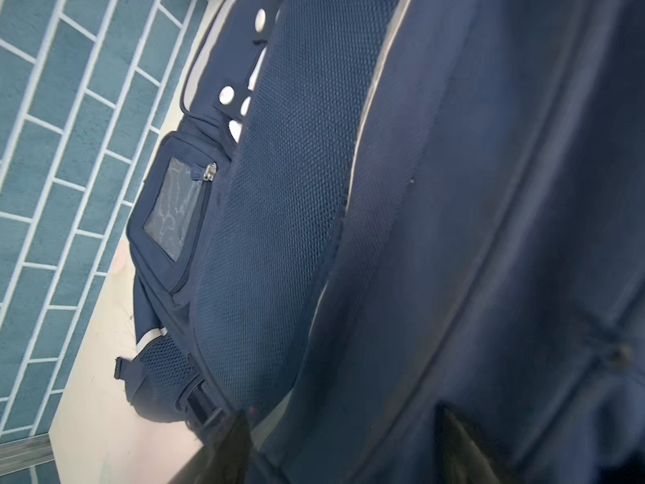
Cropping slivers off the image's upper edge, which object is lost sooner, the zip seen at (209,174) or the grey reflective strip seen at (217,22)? The grey reflective strip.
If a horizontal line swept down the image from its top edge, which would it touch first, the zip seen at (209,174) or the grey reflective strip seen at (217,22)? The grey reflective strip.
